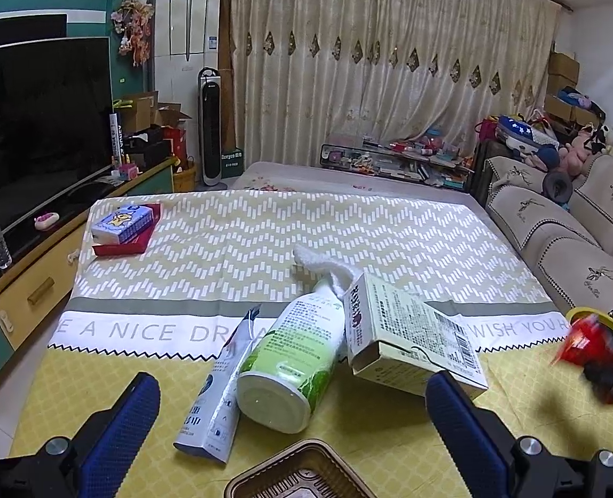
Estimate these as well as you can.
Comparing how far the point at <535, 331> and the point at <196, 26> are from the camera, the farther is the point at <196, 26>.
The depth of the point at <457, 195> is 2.33 m.
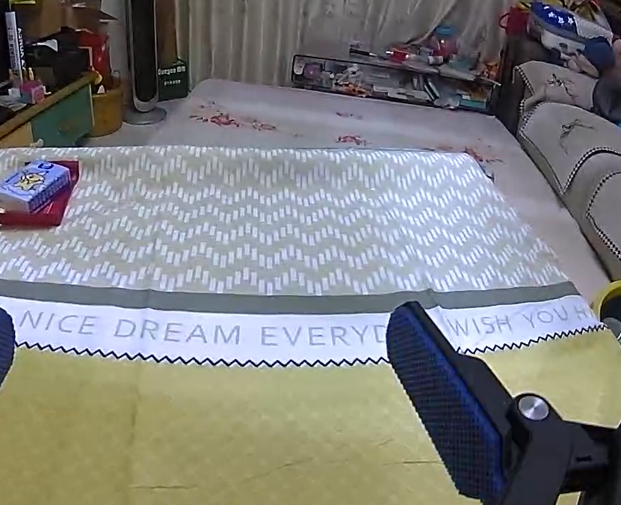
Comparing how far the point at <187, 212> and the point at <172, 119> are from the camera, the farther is the point at <172, 119>.
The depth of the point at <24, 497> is 0.21 m.
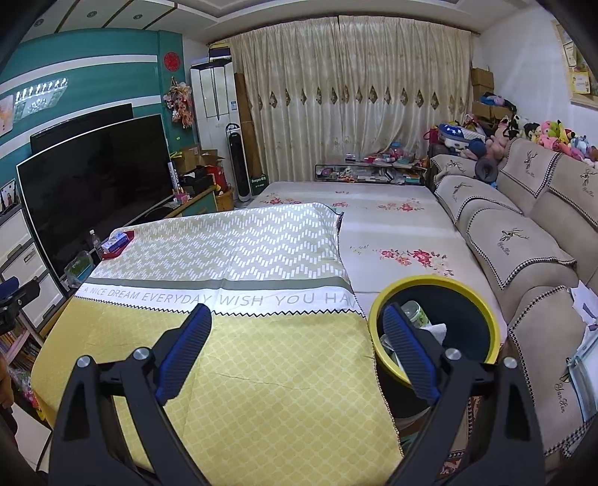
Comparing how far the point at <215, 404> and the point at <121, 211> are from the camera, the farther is the point at <121, 211>.
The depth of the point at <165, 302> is 0.34 m.
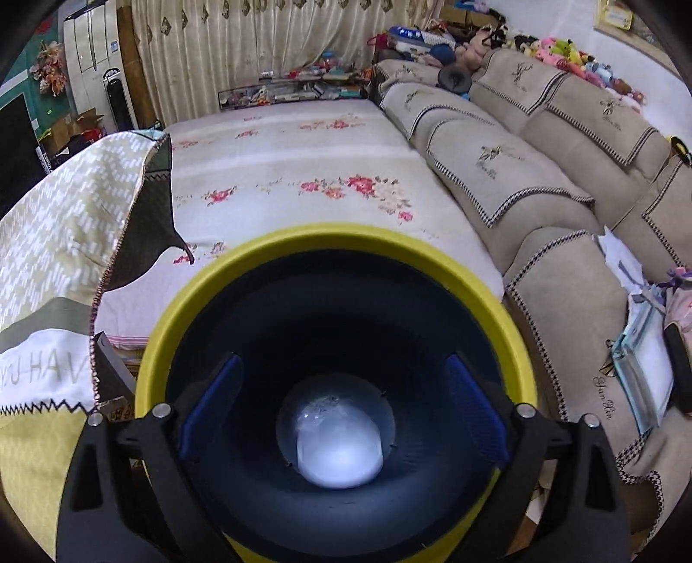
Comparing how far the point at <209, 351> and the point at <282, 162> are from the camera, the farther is the point at <282, 162>.
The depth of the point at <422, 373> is 0.20 m.
